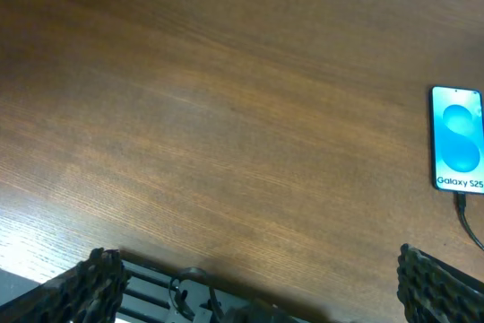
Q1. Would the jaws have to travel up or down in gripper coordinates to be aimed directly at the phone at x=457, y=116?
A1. Down.

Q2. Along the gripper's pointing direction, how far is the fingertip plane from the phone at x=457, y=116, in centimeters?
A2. Approximately 33.9 centimeters.

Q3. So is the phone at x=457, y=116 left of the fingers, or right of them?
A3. Right.

